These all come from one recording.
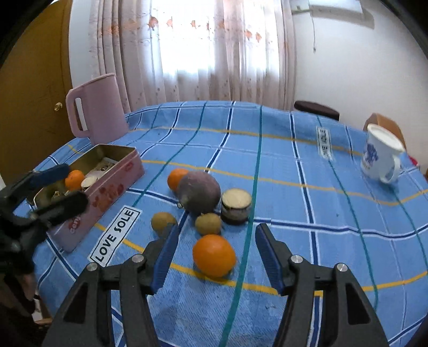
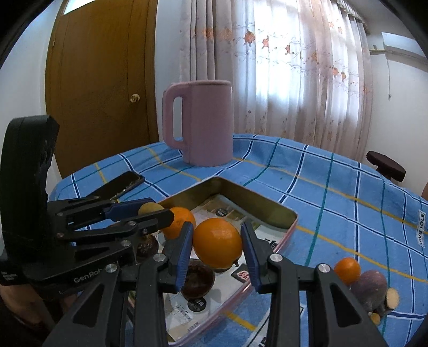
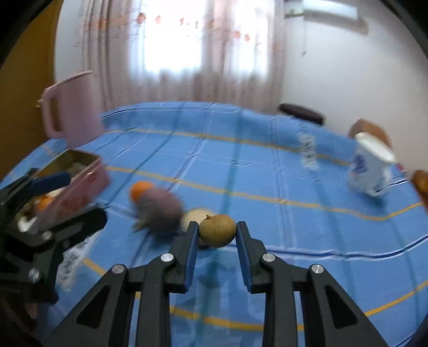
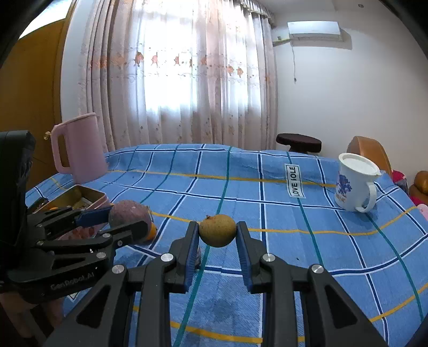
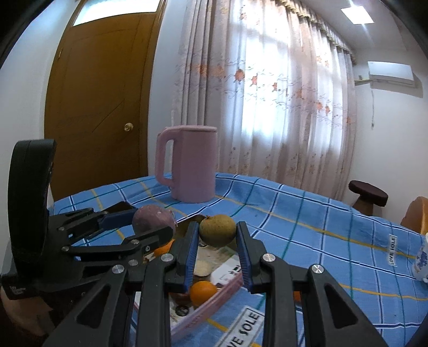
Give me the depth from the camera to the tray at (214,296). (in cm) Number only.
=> 14.9
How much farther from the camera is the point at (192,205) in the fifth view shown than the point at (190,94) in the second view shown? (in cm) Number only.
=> 11.5
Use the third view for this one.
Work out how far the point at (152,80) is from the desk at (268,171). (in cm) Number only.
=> 111.3
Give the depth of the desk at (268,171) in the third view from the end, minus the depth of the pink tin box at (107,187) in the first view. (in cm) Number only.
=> 6.6
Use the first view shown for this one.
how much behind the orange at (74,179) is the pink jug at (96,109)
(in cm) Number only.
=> 13.0
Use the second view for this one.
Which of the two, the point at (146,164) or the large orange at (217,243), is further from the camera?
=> point at (146,164)
